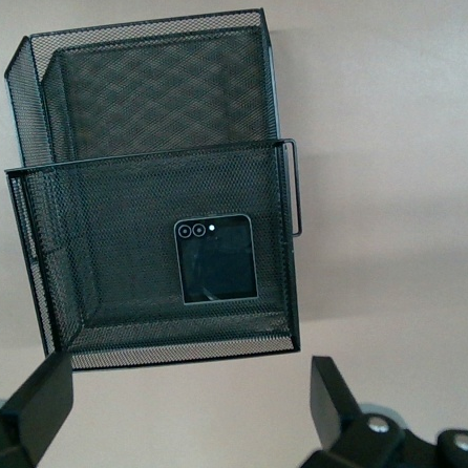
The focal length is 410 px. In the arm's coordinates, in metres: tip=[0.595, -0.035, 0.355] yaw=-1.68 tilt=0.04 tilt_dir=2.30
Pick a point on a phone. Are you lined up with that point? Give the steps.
Phone: pixel (215, 247)
Spot straight below the gripper: (214, 247)
Error right in the image: about 0.001 m
Error up in the image: about 0.000 m
Image right, in the arm's axes = (cos(yaw), sin(yaw)) = (cos(-1.68), sin(-1.68)) = (-0.109, -0.994)
Image up, in the arm's axes = (-sin(yaw), cos(yaw)) = (0.994, -0.109)
Move = error right * image right + error up * image up = 0.001 * (-0.109, -0.994) + 0.000 * (0.994, -0.109) = (0.000, -0.001) m
New position = tip + move = (0.595, -0.035) + (0.000, -0.001) = (0.595, -0.036) m
Length of the move = sqrt(0.000^2 + (-0.001)^2) = 0.001 m
Lined up (within 0.02 m)? 0.001 < 0.02, so yes
